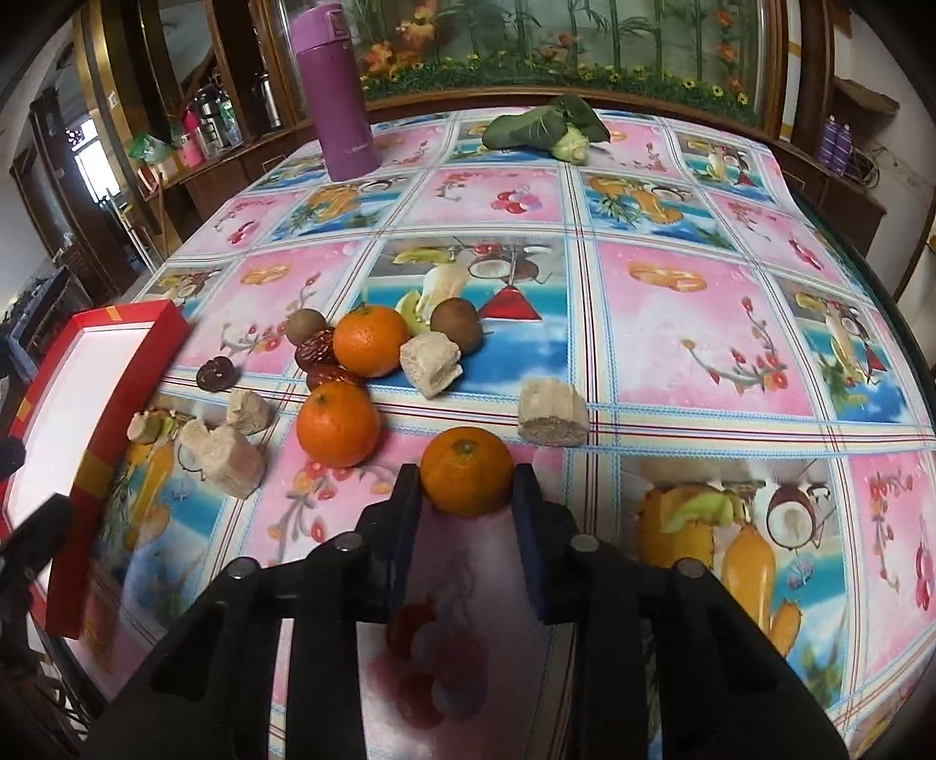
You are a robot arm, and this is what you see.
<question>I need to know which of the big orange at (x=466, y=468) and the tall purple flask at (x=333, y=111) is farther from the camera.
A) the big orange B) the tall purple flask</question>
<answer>B) the tall purple flask</answer>
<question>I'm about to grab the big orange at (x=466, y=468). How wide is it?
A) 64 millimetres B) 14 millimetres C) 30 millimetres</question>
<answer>C) 30 millimetres</answer>
